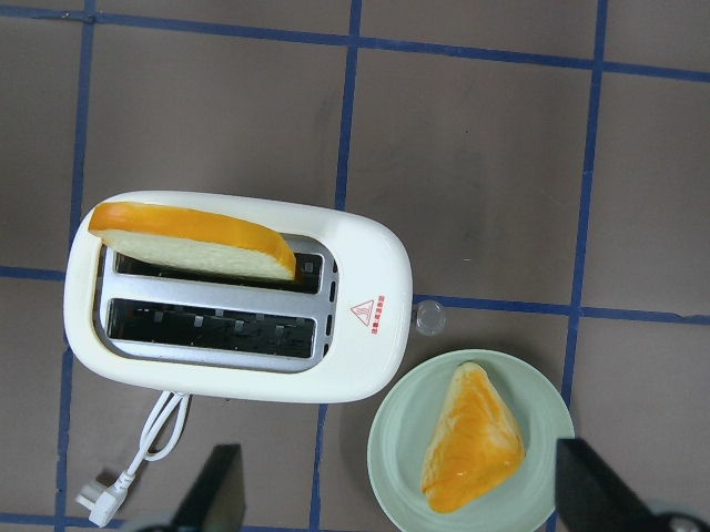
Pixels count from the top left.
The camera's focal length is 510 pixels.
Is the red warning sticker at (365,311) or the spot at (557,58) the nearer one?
The red warning sticker at (365,311)
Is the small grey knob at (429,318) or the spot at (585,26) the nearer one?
The small grey knob at (429,318)
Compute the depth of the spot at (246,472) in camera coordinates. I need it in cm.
Roughly 50.2 centimeters
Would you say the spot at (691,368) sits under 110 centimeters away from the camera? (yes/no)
Yes
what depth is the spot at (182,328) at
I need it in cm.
Roughly 36.4 centimeters
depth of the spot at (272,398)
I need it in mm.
Roughly 334 millimeters
